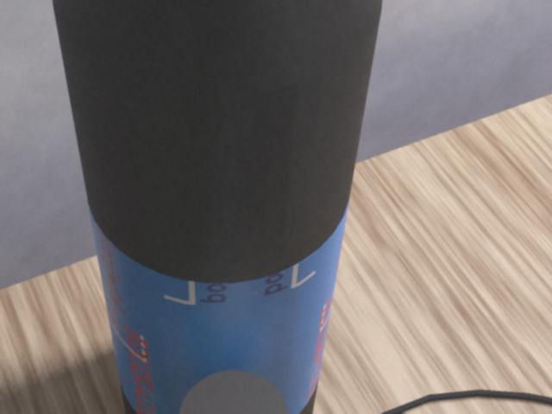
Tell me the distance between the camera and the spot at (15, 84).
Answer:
~45.0 cm
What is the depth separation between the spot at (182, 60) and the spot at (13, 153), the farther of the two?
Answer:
~27.6 cm
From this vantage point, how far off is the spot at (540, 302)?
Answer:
~45.9 cm
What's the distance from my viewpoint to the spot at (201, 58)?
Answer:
~20.6 cm
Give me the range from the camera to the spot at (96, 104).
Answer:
~22.8 cm
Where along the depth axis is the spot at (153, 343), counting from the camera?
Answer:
~30.5 cm
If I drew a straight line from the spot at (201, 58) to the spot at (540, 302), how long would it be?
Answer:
~30.7 cm
